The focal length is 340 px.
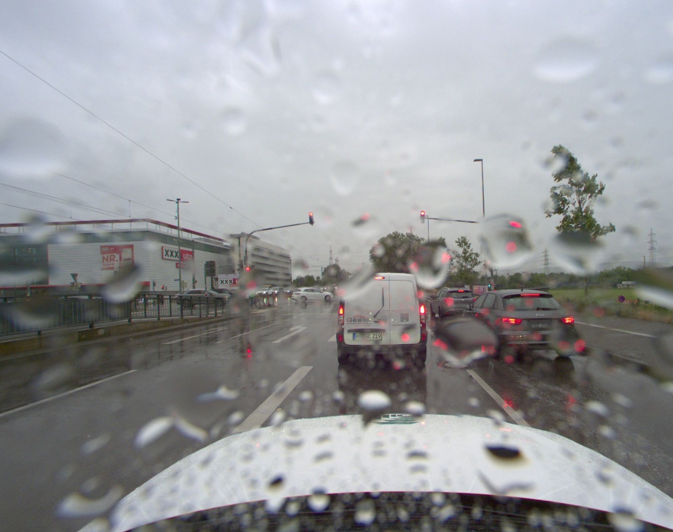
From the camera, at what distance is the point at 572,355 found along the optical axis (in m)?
5.96

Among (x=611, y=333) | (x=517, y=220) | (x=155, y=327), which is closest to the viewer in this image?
(x=611, y=333)

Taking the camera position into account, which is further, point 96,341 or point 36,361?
point 96,341

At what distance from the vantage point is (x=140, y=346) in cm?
1234

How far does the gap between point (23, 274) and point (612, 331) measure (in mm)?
29155

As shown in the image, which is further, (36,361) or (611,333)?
(36,361)

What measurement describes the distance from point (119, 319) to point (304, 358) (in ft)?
27.4

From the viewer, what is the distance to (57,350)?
9.06 m

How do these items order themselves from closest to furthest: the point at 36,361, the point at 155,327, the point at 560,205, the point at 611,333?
the point at 611,333
the point at 36,361
the point at 155,327
the point at 560,205

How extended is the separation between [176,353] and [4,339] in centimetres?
600

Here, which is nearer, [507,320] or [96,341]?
[507,320]

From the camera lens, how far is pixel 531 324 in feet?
19.7

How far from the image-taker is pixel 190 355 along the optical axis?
26.9 feet

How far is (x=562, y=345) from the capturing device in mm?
5800

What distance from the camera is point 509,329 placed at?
20.2 ft

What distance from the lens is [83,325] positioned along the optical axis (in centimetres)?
1060

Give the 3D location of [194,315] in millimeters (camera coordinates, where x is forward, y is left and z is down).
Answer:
(16010, 6088, 2202)

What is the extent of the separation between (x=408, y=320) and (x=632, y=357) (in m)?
4.22

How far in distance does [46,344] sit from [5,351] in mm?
887

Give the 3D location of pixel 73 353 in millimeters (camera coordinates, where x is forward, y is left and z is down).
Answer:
(9271, 6325, 2158)

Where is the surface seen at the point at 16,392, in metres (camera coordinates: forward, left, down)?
(8.60, 7.04, 2.84)

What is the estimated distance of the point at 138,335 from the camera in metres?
11.7

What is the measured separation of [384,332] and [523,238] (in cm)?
1935
